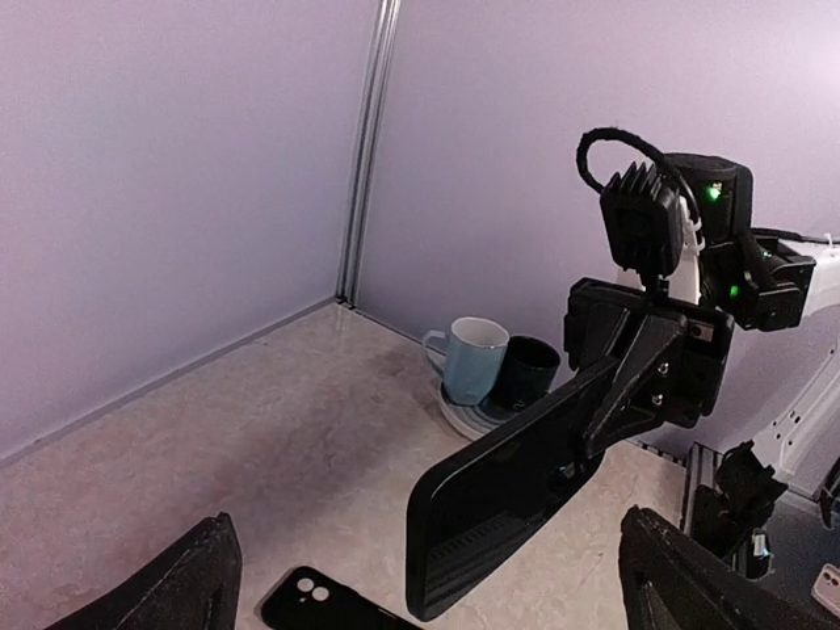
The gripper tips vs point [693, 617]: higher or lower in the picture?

higher

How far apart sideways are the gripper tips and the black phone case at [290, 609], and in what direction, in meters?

0.121 left

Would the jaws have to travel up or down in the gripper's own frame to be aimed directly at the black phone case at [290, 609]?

down

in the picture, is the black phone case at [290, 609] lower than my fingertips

yes

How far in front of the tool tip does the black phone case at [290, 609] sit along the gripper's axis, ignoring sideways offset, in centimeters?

13.9

